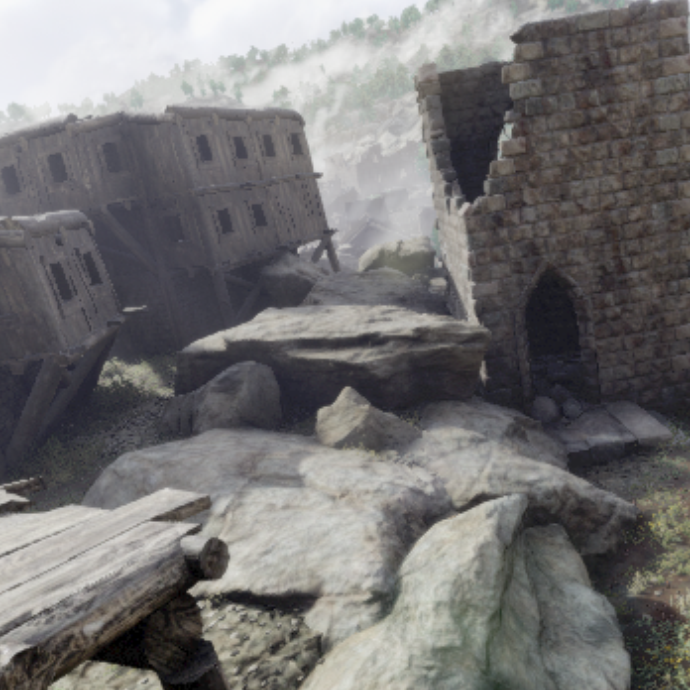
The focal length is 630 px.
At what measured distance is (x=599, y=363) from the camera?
646 inches

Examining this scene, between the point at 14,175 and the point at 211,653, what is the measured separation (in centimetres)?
2497

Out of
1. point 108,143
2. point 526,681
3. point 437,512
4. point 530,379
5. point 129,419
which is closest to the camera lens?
point 526,681

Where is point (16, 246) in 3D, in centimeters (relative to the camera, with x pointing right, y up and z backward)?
(-691, 210, -1440)

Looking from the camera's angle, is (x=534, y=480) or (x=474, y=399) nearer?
(x=534, y=480)

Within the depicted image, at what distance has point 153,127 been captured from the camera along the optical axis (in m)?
23.8

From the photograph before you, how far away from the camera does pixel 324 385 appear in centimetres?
1555

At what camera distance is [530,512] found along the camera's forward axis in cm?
1069

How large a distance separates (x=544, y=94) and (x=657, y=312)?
6.33 m

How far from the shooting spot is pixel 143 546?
4.51 metres

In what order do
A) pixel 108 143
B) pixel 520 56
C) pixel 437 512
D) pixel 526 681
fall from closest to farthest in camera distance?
pixel 526 681 → pixel 437 512 → pixel 520 56 → pixel 108 143

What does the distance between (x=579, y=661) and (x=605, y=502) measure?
398 cm

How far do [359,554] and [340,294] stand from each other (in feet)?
45.4

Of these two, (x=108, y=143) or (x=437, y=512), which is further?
(x=108, y=143)

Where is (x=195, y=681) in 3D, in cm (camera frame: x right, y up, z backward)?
(-101, -233, -451)

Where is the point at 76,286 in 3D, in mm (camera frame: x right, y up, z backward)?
(-6587, 1459, -16650)

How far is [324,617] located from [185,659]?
144 inches

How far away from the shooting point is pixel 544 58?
14638 millimetres

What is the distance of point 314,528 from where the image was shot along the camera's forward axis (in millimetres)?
9433

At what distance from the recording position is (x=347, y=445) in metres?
12.9

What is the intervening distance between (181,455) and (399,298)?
1022cm

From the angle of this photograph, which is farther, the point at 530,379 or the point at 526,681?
the point at 530,379

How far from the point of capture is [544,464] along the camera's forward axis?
12092mm
